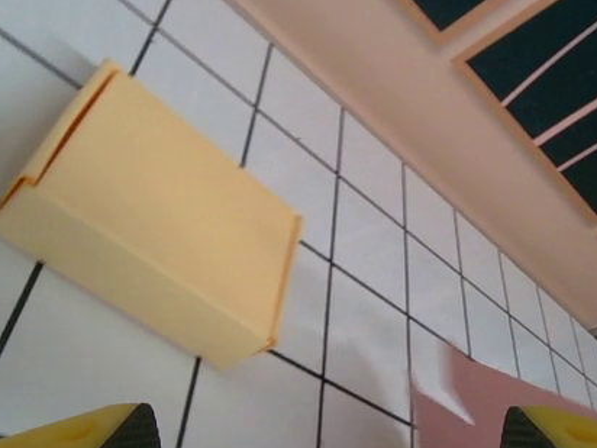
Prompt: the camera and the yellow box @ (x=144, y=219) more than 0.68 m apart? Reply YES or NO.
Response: NO

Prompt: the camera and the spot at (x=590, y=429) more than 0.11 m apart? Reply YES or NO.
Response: NO

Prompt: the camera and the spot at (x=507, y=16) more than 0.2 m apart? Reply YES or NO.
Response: YES

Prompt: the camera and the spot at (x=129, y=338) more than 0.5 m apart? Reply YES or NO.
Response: NO

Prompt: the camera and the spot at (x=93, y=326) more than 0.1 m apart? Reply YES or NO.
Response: YES

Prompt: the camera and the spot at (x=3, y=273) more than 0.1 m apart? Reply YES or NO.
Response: YES

